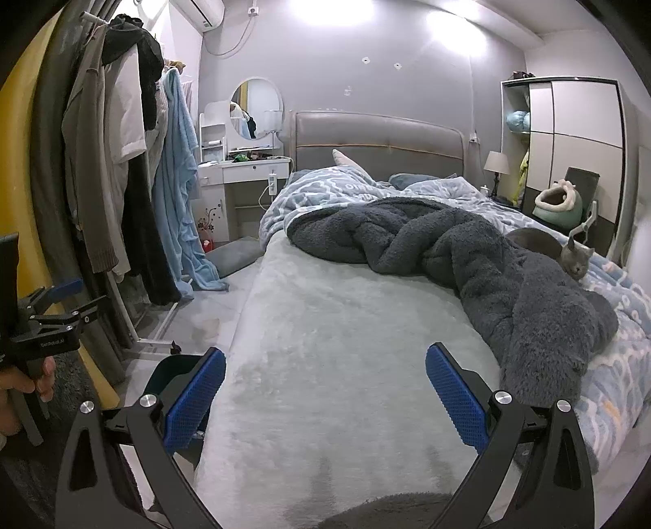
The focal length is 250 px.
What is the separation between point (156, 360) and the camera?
2.692 ft

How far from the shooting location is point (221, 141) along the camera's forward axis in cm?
169.5

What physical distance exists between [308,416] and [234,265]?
1417 millimetres

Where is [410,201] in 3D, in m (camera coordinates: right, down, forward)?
(0.245, -0.208, 0.661)

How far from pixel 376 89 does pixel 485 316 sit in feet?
6.880

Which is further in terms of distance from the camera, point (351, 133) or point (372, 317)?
point (351, 133)

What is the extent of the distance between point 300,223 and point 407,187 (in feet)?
3.913

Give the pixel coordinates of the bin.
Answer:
(175,370)

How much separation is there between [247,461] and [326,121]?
200.7cm

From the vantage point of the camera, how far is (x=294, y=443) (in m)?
0.211

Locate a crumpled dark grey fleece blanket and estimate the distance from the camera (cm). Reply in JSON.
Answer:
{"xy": [468, 261], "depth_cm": 40.6}

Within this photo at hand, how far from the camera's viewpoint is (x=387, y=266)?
551 mm

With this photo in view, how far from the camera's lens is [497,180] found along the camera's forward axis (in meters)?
1.934

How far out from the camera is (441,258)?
1.536ft

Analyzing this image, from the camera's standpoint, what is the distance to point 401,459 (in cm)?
18.8

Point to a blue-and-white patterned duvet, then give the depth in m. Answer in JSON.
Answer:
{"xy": [326, 183], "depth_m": 1.142}

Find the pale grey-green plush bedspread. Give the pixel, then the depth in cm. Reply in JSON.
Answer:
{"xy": [346, 334], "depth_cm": 37.6}

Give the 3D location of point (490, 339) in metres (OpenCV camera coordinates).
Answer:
(0.262, 0.104, 0.322)

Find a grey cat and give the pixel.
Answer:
(570,256)

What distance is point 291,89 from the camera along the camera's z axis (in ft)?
5.281

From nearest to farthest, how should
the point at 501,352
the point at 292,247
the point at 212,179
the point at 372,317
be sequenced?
the point at 501,352 → the point at 372,317 → the point at 292,247 → the point at 212,179

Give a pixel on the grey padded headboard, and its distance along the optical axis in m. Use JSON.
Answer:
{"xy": [379, 143], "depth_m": 1.727}

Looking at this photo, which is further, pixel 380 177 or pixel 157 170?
pixel 380 177
